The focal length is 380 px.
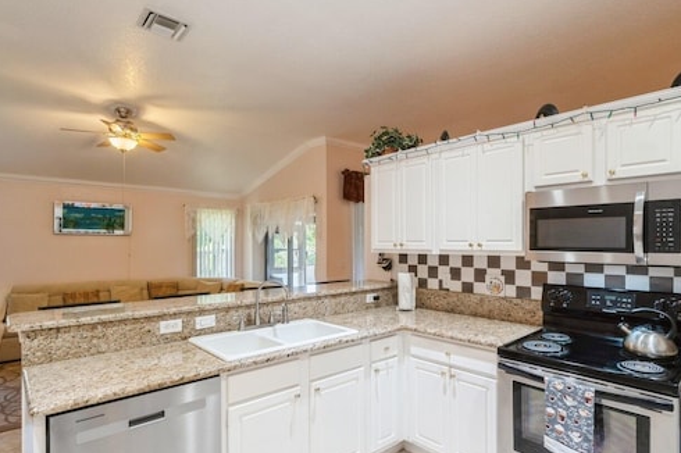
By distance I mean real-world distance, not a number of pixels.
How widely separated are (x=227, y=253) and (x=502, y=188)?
604cm

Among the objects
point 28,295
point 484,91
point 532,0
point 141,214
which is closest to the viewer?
point 532,0

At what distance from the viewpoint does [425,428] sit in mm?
2370

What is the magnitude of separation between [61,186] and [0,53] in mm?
3497

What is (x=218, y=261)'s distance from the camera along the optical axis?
7.32 m

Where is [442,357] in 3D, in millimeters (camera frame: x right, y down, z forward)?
(646, 826, 2284)

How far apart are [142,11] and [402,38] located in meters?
1.61

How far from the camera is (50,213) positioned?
19.4ft

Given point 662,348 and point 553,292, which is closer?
point 662,348

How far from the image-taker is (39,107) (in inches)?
158

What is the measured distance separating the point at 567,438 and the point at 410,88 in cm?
270

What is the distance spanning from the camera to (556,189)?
206cm

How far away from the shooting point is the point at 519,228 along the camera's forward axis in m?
2.22

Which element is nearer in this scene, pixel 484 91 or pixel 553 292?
pixel 553 292

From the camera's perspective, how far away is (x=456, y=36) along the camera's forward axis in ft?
7.94

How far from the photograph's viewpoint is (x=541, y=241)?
2090 millimetres

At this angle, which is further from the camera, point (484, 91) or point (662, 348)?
point (484, 91)

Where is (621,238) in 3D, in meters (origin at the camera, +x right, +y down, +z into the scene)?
(1.42, 0.06, 1.79)

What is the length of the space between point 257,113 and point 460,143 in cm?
240

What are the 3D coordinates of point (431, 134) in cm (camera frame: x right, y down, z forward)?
(103, -101, 417)

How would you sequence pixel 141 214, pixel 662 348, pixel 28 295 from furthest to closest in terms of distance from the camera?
pixel 141 214 → pixel 28 295 → pixel 662 348

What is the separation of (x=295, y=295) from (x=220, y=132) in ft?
9.20

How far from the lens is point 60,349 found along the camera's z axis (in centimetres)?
189
